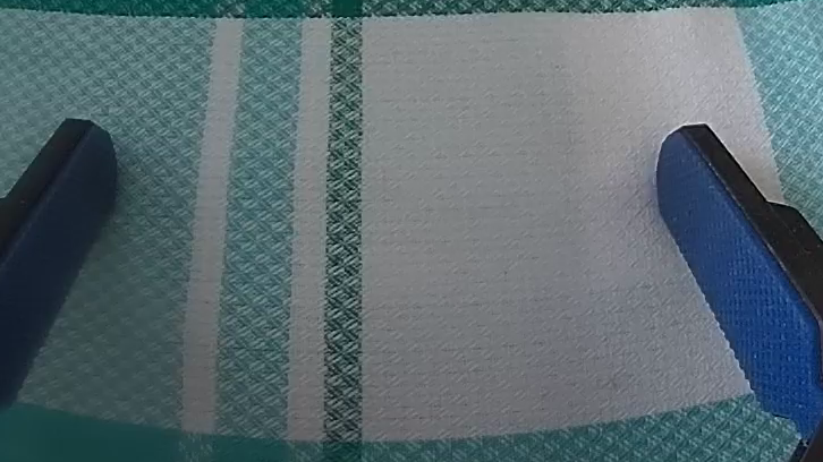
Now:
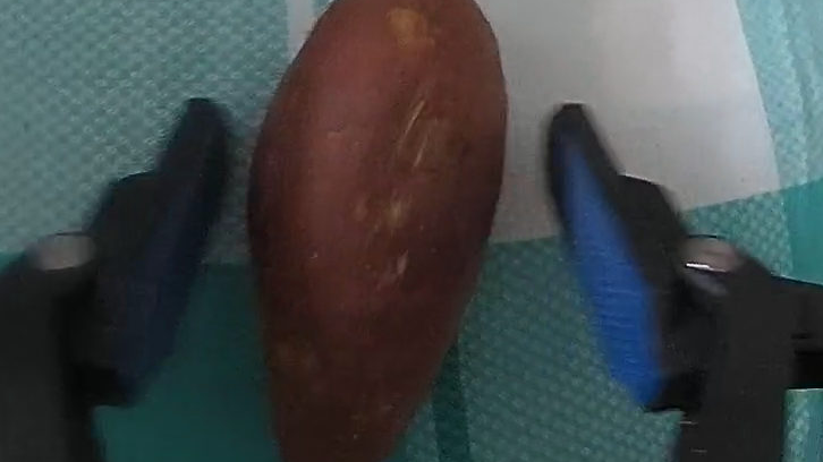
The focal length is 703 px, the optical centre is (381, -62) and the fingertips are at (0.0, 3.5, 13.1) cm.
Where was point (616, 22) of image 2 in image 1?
[609, 174]
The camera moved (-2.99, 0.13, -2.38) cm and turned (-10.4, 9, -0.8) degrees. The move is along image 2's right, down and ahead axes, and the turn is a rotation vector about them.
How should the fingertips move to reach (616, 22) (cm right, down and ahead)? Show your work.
Same point in image 1: (609, 174)
Lens distortion: significant, but it mostly cancels in the depth
Corrected for the turn = (609, 174) rotated by (10.4, -9, 0.8) degrees = (483, 35)
Disparity in x = 483 - 616 = -133 px
Pixels from centre = 483 - 381 = 102 px
Depth = (focal length · move right - pixels from centre · move ahead) / disparity = (703 · (-2.99) - 102 · (-2.38)) / (-133) = (-2101.97 - (-242.76)) / (-133) = -1859.21 / (-133) = 14.0 cm
Right of the camera ≈ 4.9 cm
Down from the camera ≈ 1.7 cm
From the fingertips = (right, down, depth) - fingertips = (4.9, 1.7, 14.0) - (0.0, 3.5, 13.1) = (4.9, -1.8, 0.9) cm
Between the fingers? maybe
